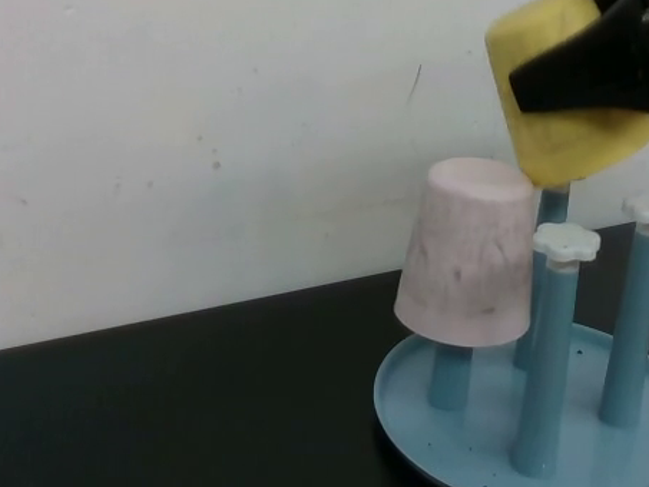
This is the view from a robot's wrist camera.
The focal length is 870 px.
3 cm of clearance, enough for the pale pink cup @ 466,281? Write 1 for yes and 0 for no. 0
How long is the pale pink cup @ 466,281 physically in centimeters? 10.6 cm.
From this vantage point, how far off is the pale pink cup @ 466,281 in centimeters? 46.9 cm.
